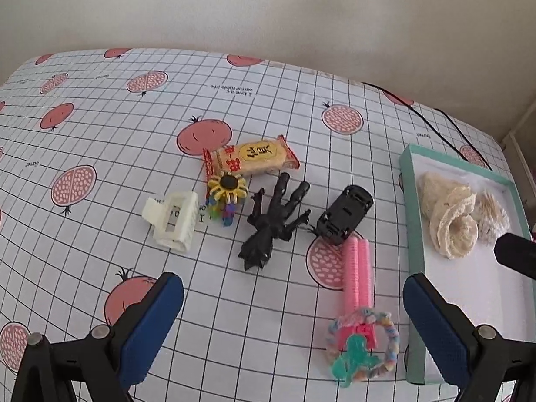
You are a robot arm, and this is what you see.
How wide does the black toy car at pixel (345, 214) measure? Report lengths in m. 0.035 meters
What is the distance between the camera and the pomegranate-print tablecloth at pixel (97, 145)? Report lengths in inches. 11.3 inches
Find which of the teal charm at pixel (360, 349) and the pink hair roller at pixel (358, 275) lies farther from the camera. the pink hair roller
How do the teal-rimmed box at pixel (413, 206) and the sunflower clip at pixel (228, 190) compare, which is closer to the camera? the sunflower clip
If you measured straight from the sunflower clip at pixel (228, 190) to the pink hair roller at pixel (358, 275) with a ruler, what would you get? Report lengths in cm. 14.2 centimeters
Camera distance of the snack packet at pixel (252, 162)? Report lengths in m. 0.277 meters
